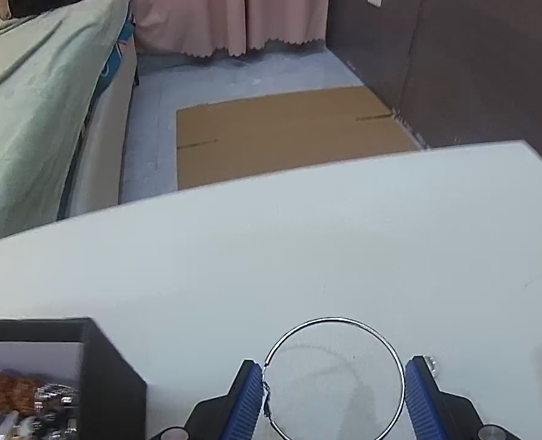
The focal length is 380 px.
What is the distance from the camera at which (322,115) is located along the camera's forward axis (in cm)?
116.7

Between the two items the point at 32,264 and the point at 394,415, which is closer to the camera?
the point at 394,415

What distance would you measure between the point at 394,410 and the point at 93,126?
748 mm

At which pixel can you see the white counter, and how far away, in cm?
(456, 231), 20.5 cm

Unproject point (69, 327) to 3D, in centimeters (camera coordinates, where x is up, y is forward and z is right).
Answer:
(-3.3, 10.8, -6.9)

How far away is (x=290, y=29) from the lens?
1.455 meters

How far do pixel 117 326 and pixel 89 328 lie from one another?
73 mm

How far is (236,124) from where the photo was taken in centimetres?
115.9

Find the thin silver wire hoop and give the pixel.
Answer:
(334,387)

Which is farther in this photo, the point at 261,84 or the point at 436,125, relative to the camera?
the point at 261,84

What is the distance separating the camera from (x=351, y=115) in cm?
116.2

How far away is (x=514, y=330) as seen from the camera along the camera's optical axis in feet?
0.509

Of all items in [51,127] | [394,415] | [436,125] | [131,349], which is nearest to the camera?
[394,415]

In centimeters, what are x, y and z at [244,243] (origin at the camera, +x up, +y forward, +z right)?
(-1.3, 20.6, -1.5)

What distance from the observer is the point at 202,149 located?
1.069 meters

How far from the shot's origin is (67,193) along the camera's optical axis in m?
0.527

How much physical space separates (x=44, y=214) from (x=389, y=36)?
110.1 centimetres

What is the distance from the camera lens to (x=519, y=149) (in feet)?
0.857

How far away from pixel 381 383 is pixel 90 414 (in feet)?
0.390
